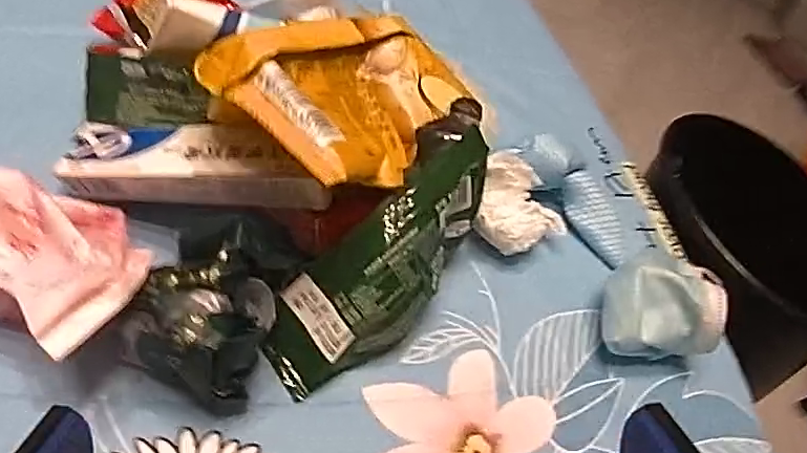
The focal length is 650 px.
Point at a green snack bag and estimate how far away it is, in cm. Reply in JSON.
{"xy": [381, 271], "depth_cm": 26.9}
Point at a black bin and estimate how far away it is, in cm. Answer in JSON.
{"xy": [764, 229], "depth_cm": 52.3}
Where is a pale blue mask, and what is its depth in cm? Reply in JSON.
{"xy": [659, 307], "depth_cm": 29.5}
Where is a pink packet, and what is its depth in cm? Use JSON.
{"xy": [8, 250], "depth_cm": 23.3}
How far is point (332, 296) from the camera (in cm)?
27.1
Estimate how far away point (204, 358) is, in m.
0.222
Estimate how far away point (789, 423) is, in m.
0.825
